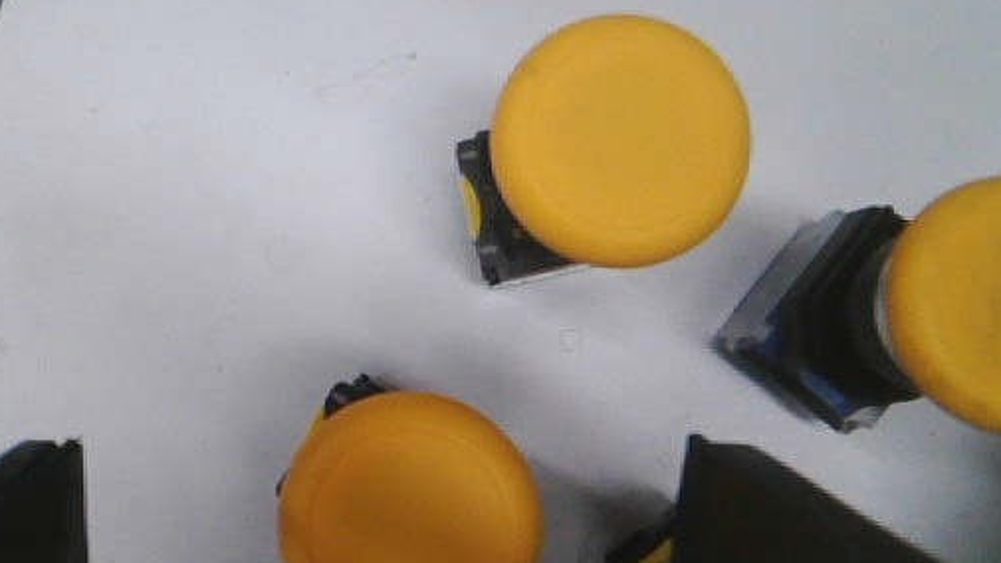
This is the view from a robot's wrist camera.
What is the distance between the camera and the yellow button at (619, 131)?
14.7cm, roughly.
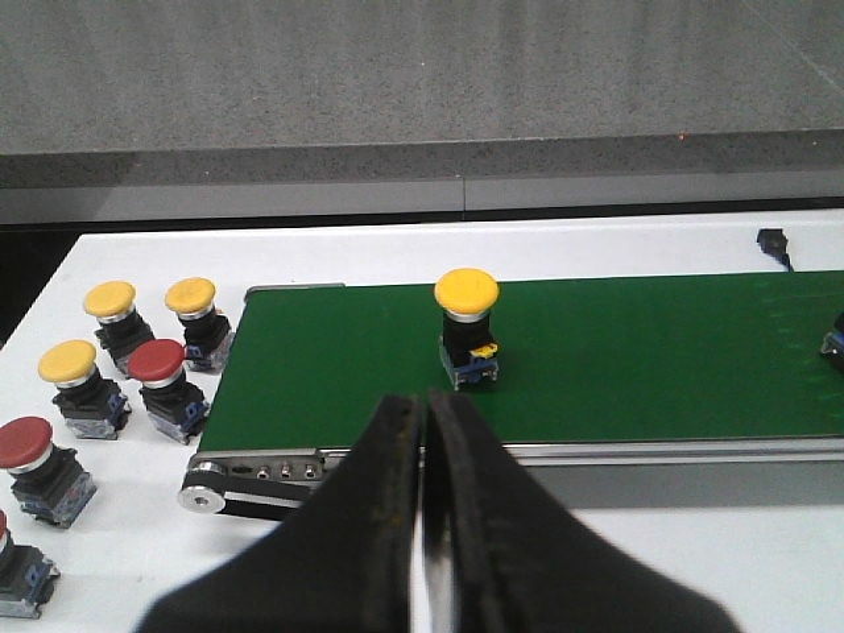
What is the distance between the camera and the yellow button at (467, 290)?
39.1cm, roughly.
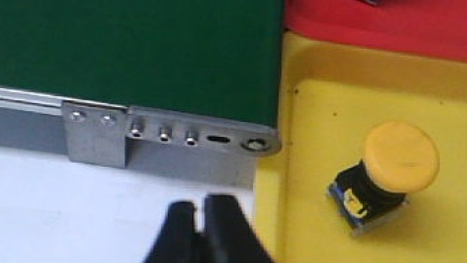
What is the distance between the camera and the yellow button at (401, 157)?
32.8cm, roughly.
